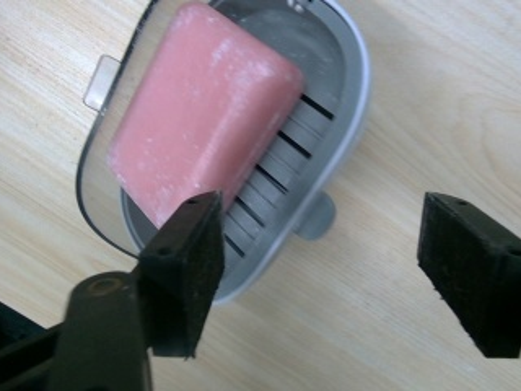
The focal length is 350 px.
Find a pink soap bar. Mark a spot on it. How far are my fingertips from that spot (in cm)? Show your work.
Where the fingertips would meet: pixel (320, 222), depth ≈ 11.2 cm
Pink soap bar: pixel (220, 90), depth ≈ 14.3 cm
Forward = object depth - fingertip depth = 14.3 - 11.2 = 3.1 cm
Right of the fingertips ≈ -3.8 cm
Down from the fingertips ≈ -5.1 cm
Total distance = √(forward² + right² + down²) = √(3.1² + (-3.8)² + (-5.1)²) = 7.1 cm
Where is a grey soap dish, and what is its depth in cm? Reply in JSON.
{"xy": [306, 28], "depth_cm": 15.7}
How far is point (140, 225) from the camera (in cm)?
18.9
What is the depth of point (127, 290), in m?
0.065
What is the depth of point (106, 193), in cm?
19.8
